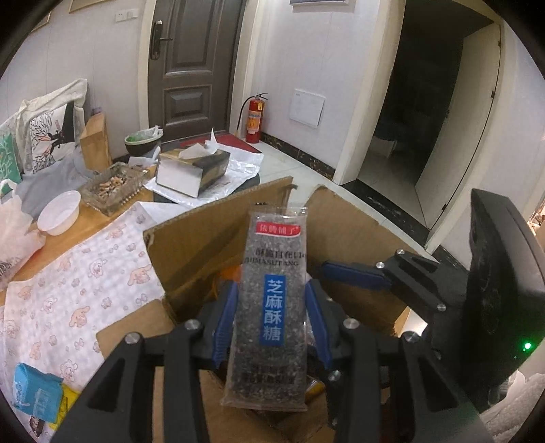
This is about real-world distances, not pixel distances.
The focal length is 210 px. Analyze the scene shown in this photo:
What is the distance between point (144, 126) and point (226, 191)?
1496mm

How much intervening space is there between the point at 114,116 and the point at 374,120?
199.0 centimetres

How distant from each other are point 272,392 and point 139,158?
4.238 ft

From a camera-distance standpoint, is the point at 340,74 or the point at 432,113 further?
the point at 432,113

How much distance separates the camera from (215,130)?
79.76 inches

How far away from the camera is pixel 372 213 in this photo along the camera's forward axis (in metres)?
1.38

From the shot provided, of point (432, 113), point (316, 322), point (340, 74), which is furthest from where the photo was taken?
point (432, 113)

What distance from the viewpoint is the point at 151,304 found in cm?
13.9

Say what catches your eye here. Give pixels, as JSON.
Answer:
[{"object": "small green light", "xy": [527, 345]}]

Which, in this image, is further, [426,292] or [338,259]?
[338,259]

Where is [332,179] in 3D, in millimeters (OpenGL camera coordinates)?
(496, 421, -1619)

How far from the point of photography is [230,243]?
0.17 metres

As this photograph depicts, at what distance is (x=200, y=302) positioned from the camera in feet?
0.62

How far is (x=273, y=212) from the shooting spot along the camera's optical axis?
6.16 inches

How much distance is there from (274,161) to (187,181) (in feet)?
4.88

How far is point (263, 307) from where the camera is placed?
0.12 m

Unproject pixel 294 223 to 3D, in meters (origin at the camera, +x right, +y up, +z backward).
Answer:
(0.016, 0.005, -0.151)

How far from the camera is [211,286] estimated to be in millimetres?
187
